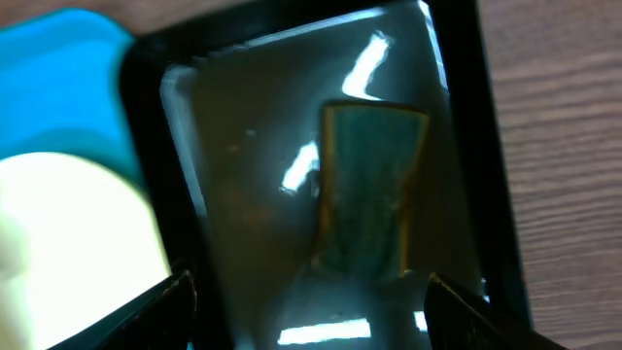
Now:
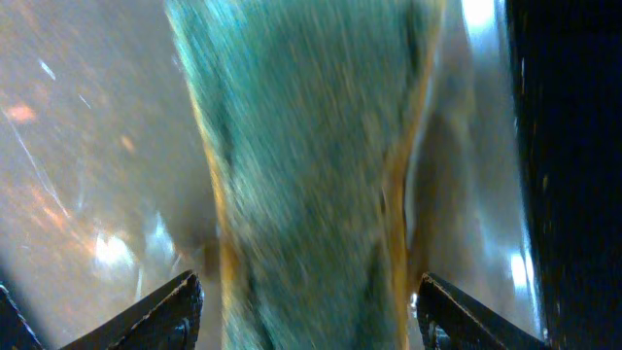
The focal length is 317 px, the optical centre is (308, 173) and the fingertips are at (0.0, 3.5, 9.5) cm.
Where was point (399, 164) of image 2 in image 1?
[406, 180]
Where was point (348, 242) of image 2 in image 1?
[383, 207]
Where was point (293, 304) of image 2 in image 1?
[357, 231]
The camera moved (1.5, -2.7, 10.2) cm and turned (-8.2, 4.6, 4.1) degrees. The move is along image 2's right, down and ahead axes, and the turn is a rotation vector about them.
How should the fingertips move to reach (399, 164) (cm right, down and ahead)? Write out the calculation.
Match in image 1: (406, 180)
Lens distortion: small, but the parallax is too slight for a reliable depth
Depth by eye ≈ 8.2 cm
Right of the camera = (x - centre x) × depth / focal length = (399 - 308) × 8.2 / 317 = 2.4 cm
Down from the camera = (y - centre y) × depth / focal length = (164 - 173) × 8.2 / 317 = -0.2 cm
Offset = (right, down, depth) - fingertips = (2.4, -0.2, 8.2) - (0.0, 3.5, 9.5) = (2.4, -3.7, -1.3) cm
Between the fingers? no
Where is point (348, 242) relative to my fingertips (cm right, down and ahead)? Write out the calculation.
Match in image 1: (383, 207)
Lens distortion: small
With the camera's turn undone = (383, 207) rotated by (8.2, -4.6, -4.1) degrees = (357, 157)
Shift in y = 157 - 242 = -85 px
Pixels from centre = 157 - 173 = -16 px
Depth = (focal length × move down - pixels from centre × move ahead) / shift = (317 × (-2.7) - (-16) × 10.2) / (-85) = (-855.9 - (-163.2)) / (-85) = -692.7 / (-85) = 8.1 cm
Right of the camera = (x - centre x) × depth / focal length = (348 - 308) × 8.1 / 317 = 1.0 cm
Down from the camera = (y - centre y) × depth / focal length = (242 - 173) × 8.1 / 317 = 1.8 cm
Offset = (right, down, depth) - fingertips = (1.0, 1.8, 8.1) - (0.0, 3.5, 9.5) = (1.0, -1.7, -1.4) cm
Between the fingers? no
